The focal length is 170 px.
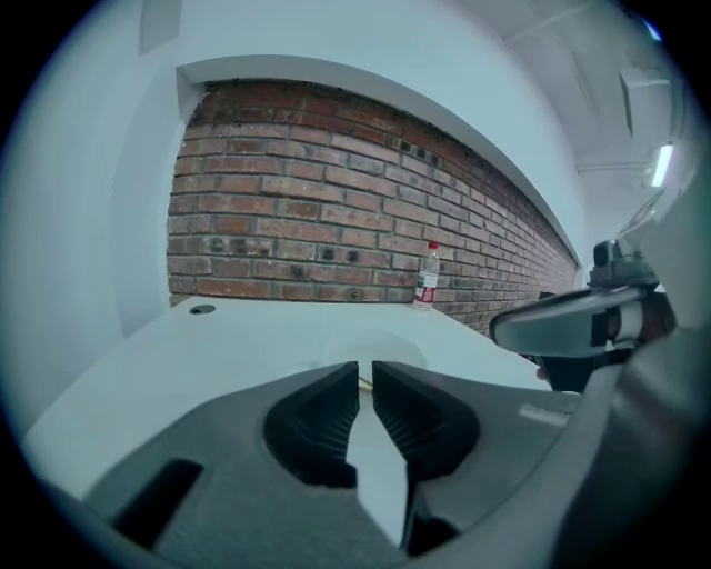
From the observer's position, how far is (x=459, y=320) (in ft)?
2.400

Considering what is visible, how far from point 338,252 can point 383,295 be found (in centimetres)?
21.2

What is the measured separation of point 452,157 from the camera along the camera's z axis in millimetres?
537

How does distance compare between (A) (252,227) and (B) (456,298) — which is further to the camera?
(B) (456,298)

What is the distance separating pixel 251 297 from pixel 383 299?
1.379ft

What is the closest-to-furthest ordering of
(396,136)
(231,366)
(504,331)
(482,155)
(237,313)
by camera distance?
(504,331)
(231,366)
(237,313)
(396,136)
(482,155)

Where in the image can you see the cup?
(376, 347)

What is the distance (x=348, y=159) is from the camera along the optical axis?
436mm

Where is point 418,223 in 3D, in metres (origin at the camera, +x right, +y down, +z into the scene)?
(0.209, -0.211, 0.552)

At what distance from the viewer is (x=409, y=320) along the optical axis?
455 mm

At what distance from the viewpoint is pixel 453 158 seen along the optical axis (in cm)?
54.0

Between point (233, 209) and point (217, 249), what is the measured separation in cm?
12.0

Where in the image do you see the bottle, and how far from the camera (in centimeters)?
(424, 276), 50.9 centimeters

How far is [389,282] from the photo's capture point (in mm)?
566

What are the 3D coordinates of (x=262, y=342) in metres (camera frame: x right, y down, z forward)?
(-0.173, 0.107, 0.269)

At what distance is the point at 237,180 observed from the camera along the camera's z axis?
35.7 centimetres

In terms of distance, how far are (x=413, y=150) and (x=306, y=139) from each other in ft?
1.199

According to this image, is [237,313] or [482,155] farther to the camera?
[482,155]

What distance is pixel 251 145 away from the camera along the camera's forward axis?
34.2 centimetres
